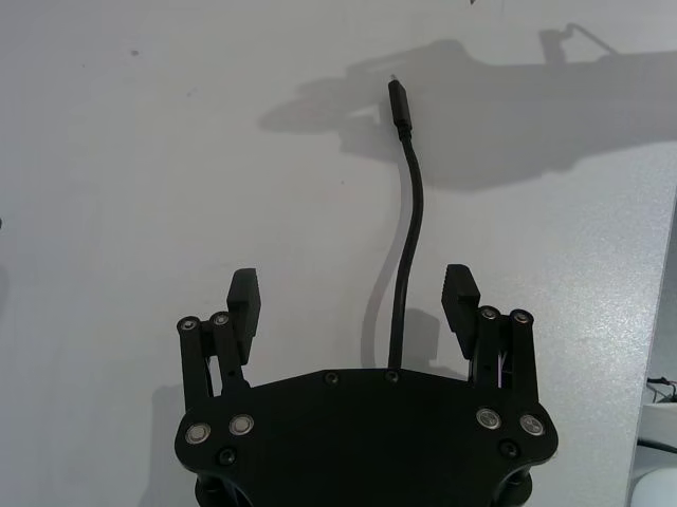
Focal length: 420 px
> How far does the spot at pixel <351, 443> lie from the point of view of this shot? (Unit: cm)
Approx. 10.8cm
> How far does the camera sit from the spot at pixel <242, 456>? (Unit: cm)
Approx. 10.5cm
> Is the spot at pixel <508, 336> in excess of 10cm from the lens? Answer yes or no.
Yes
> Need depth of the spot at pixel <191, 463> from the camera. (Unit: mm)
Approx. 104mm
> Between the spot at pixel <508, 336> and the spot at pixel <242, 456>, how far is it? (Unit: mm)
Approx. 99mm
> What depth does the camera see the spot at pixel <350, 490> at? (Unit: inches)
Approx. 3.9in
